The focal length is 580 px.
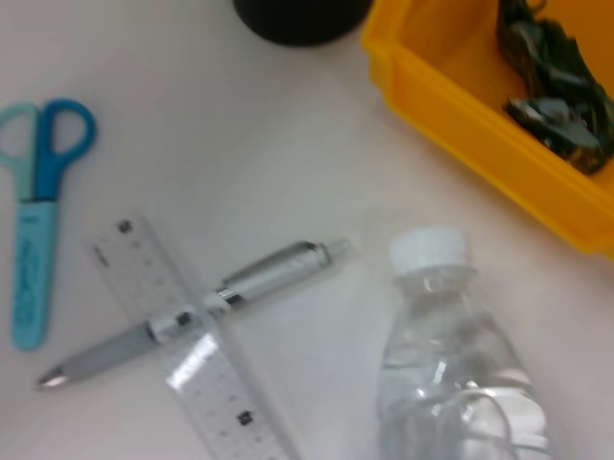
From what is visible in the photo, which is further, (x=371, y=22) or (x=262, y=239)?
(x=262, y=239)

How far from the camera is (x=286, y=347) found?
252 millimetres

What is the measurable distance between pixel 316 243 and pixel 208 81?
0.105 metres

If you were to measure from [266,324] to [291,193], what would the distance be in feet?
0.207

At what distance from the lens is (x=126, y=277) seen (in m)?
0.266

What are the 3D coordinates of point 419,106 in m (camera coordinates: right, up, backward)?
(0.043, 0.051, -0.238)

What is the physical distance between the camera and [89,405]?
0.249m

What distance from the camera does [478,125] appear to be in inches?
8.49

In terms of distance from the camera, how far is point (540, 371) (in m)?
0.243

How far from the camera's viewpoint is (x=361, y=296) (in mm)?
257

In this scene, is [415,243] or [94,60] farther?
[94,60]

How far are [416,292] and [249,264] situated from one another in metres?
0.076

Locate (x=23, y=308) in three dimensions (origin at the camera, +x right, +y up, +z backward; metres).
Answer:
(-0.129, -0.034, -0.262)

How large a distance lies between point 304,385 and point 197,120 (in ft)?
0.458

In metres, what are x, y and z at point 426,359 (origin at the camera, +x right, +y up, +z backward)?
(0.044, -0.050, -0.225)

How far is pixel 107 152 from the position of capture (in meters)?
0.287

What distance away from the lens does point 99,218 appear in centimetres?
27.6

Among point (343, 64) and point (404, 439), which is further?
point (343, 64)

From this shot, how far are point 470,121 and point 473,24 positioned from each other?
7.9cm

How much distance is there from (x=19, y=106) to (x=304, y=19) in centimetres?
15.1

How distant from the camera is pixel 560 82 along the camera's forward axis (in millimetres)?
240
